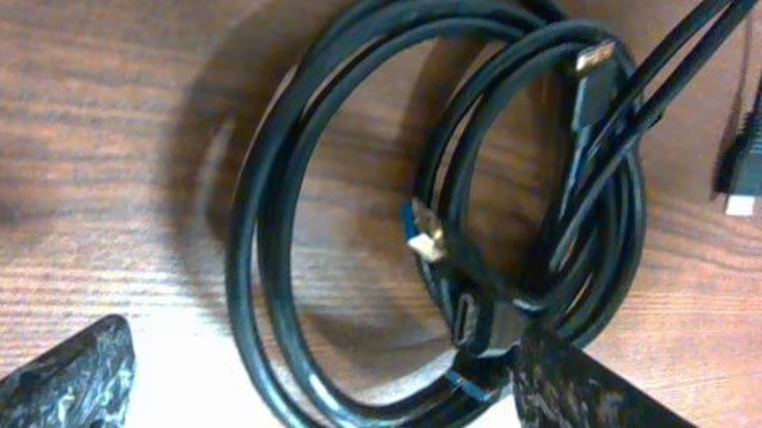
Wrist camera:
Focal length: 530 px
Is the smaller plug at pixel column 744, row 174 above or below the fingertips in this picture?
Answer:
above
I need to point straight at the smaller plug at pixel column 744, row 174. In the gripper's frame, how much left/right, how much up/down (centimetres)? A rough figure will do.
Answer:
right by 21; down by 5
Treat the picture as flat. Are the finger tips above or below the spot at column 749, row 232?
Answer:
below
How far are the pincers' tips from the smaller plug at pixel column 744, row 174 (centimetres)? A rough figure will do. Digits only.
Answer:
27
